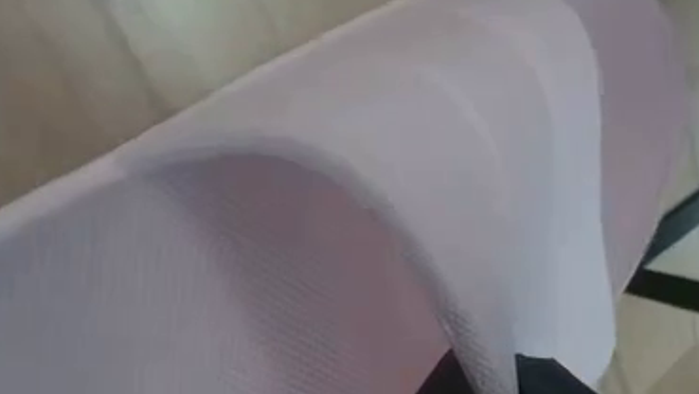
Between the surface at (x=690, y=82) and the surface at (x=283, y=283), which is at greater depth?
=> the surface at (x=690, y=82)
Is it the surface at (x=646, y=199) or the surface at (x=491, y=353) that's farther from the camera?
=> the surface at (x=646, y=199)
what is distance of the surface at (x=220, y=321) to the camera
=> 12.9 centimeters
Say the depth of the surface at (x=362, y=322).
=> 13.3 centimeters
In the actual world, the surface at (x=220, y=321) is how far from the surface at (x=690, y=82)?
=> 16.6 centimeters
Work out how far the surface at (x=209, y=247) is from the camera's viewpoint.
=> 12.6 centimeters
